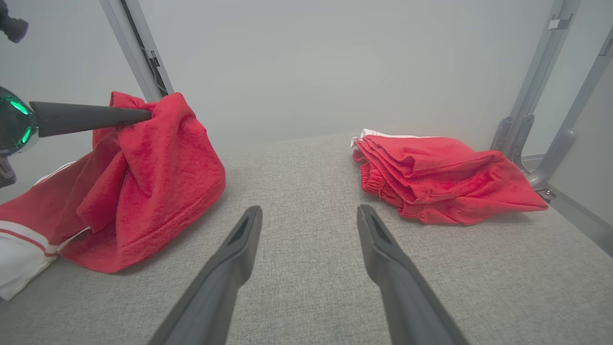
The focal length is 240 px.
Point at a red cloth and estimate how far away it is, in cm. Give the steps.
Position in the image: (139, 188)
Opposite edges: (87, 154), (171, 238)
Apparent size = √((171 − 87)² + (238 − 154)²) = 119 px
Real size ≈ 10.7 cm
Depth = focal length × real size ÷ apparent size = 240 × 10.7 ÷ 119 = 21.6 cm
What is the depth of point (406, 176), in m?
0.212
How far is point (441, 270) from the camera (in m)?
0.186
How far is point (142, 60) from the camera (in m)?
0.556
